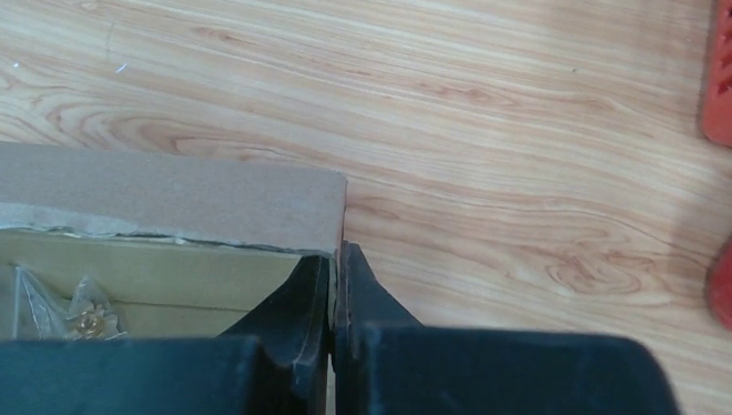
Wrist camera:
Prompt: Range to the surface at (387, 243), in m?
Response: 0.247 m.

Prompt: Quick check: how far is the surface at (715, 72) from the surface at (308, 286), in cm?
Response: About 25.1 cm, straight-line.

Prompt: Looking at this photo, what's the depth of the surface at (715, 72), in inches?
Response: About 9.8 in.

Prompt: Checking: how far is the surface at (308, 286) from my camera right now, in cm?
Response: Approximately 10.5 cm.

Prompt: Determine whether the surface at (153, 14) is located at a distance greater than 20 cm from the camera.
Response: yes

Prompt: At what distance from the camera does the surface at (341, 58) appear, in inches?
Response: Its depth is about 10.5 in.

